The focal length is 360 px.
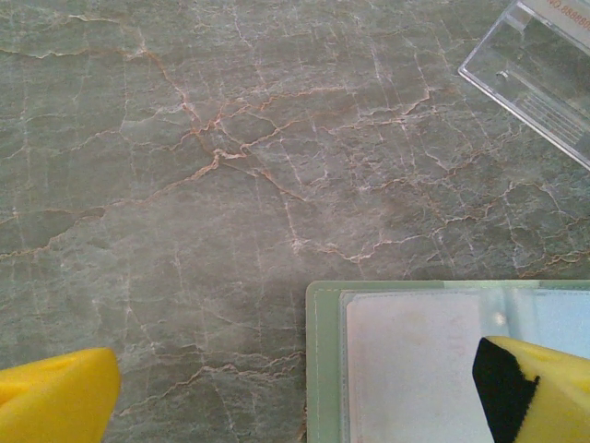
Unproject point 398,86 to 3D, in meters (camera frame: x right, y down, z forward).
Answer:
(0.053, -0.066, 0.176)

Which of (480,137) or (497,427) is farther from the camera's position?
(480,137)

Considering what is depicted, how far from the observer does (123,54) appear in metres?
0.173

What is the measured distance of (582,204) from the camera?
0.167 meters

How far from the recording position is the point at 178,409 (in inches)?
5.48

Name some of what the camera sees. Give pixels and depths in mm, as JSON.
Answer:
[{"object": "green card holder", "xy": [406, 369], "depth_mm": 139}]

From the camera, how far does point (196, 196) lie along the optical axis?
15.9 cm

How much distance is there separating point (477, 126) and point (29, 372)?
191 millimetres

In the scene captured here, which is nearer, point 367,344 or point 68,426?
point 68,426

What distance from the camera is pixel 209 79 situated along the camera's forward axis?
172 millimetres

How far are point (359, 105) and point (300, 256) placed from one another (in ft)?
0.256

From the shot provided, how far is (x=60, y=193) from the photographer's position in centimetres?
15.6

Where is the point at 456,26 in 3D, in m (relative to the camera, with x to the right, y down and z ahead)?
(0.086, -0.101, 0.186)

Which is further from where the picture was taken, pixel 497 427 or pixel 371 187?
pixel 371 187

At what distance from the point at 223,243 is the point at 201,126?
0.055 m

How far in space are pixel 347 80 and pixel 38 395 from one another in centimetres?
16.6

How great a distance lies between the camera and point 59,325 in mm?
144

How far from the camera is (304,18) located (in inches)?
7.18
